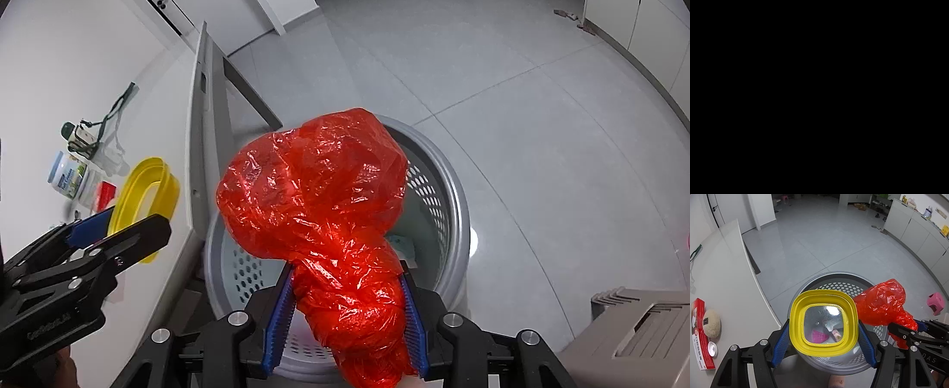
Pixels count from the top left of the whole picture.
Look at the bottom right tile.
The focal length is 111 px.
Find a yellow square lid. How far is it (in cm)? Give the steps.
Position in the image: (824, 298)
Edges: (789, 323), (858, 323)
Size in pixels = 858 - 789 = 69 px
Physical size ≈ 7.0 cm
Distance from the camera = focal length × physical size / size in pixels = 111 × 7.0 / 69 = 11.3 cm
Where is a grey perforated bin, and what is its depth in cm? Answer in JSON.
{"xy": [842, 287], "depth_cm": 34.6}
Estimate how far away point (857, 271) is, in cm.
125.3
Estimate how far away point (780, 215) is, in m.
2.07
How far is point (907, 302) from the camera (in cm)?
108.0
